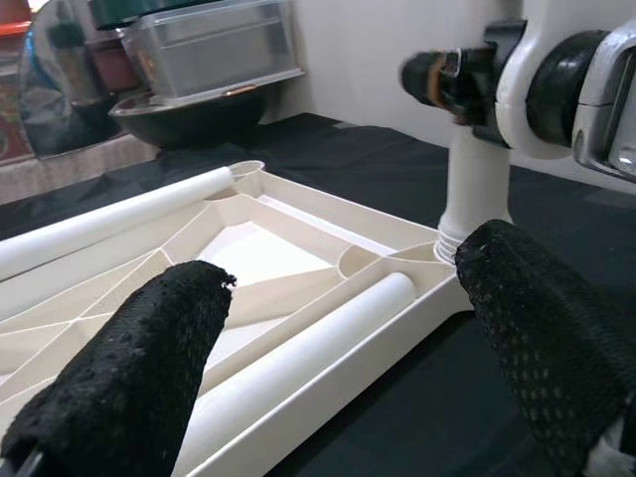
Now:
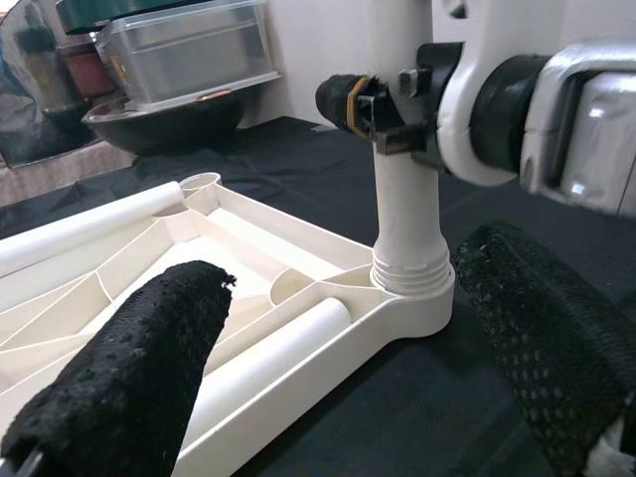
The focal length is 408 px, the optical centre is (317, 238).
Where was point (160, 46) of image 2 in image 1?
[188, 41]
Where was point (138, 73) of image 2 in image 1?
[166, 67]
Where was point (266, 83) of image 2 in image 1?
[289, 80]
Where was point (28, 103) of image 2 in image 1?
[57, 97]
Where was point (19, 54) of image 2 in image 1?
[49, 49]
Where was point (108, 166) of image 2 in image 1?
[132, 159]
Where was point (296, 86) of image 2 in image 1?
[318, 83]
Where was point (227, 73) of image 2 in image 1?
[251, 69]
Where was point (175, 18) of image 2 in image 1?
[203, 14]
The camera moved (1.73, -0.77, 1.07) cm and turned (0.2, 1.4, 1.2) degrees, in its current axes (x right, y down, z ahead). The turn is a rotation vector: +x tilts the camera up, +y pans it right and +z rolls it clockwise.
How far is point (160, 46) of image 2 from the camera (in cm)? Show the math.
Same point in image 1: (188, 41)
Lens distortion: small
Without the rotation = (188, 41) rotated by (-0.2, -1.4, -1.2) degrees = (173, 44)
Disparity in x = 173 - 160 = 13 px
Pixels from centre = 173 - 317 = -144 px
Depth = (focal length · move right - pixels from centre · move ahead) / disparity = (408 · 1.73 - (-144) · 1.07) / 13 = (705.84 - (-154.08)) / 13 = 859.92 / 13 = 66.1 cm
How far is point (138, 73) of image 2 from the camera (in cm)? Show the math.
Same point in image 1: (166, 67)
Lens distortion: small
Without the rotation = (166, 67) rotated by (-0.2, -1.4, -1.2) degrees = (151, 70)
Disparity in x = 151 - 138 = 13 px
Pixels from centre = 151 - 317 = -166 px
Depth = (focal length · move right - pixels from centre · move ahead) / disparity = (408 · 1.73 - (-166) · 1.07) / 13 = (705.84 - (-177.62)) / 13 = 883.46 / 13 = 68.0 cm
